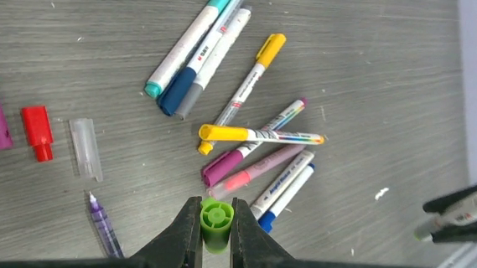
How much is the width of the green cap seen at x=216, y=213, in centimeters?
Just about 1.0 centimeters.

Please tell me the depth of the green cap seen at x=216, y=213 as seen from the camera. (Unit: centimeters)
It's 12.0 centimeters away.

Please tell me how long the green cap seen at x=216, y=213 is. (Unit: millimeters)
Looks like 19 millimeters.

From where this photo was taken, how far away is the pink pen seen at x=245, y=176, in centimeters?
Looks like 28.7 centimeters.

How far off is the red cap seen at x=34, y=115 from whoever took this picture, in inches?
Looks like 7.7 inches.

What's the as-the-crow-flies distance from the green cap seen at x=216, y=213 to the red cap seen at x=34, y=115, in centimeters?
Best guess: 14.2 centimeters.

